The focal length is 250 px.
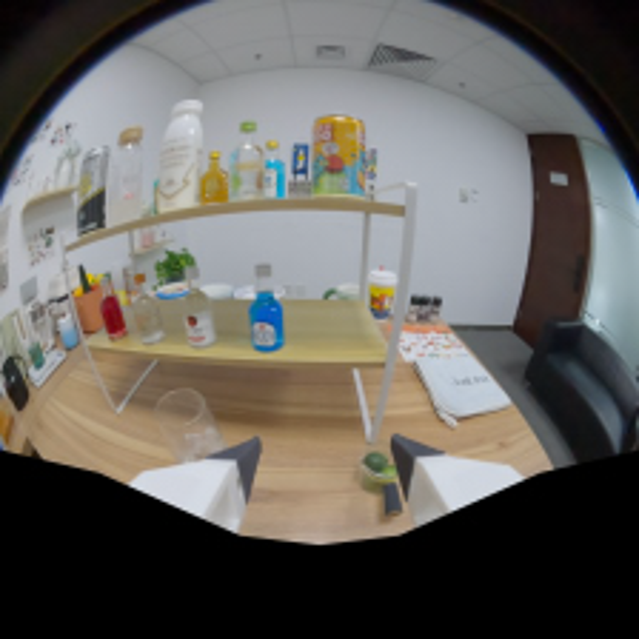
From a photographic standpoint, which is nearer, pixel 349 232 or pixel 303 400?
pixel 303 400

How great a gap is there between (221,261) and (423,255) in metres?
1.80

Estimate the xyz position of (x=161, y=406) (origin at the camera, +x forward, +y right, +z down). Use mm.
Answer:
(224, -176, 95)

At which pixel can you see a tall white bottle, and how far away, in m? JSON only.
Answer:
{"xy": [181, 155], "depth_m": 0.189}

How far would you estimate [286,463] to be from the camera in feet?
1.02

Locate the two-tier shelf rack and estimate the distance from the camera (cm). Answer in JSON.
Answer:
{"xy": [375, 203], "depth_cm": 20.4}

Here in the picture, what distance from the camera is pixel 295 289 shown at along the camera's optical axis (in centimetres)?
214.5

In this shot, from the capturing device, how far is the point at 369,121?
1.53 m

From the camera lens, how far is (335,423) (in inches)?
15.22

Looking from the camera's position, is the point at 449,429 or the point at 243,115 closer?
the point at 449,429

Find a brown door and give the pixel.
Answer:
(554, 235)

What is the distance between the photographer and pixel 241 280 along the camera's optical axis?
212.2 centimetres

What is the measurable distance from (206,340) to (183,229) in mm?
2049

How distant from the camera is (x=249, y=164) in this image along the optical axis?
0.673ft

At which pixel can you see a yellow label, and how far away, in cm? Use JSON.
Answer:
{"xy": [380, 295], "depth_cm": 70.2}

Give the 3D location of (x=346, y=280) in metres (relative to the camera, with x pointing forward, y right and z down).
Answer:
(2.137, 0.233, -0.350)

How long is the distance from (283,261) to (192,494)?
2.09m

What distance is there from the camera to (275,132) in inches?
61.81

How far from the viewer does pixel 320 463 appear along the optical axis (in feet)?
1.03

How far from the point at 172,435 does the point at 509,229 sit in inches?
114.02

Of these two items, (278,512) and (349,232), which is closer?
(278,512)

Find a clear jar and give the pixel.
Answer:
(129, 178)

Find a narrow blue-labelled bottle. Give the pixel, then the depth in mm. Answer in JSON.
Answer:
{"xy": [275, 169], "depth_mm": 292}
